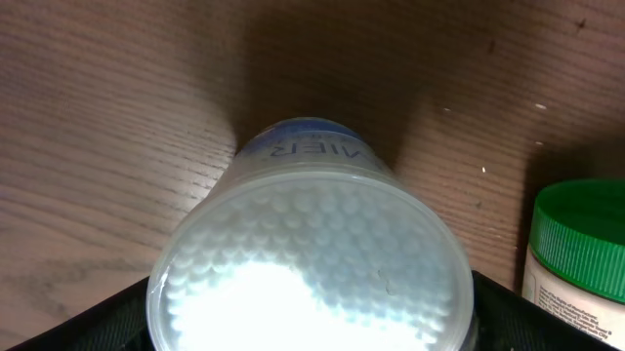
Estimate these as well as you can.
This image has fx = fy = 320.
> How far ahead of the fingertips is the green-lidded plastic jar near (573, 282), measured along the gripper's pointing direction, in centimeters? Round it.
Around 2 centimeters.
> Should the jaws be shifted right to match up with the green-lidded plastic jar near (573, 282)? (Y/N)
Y.
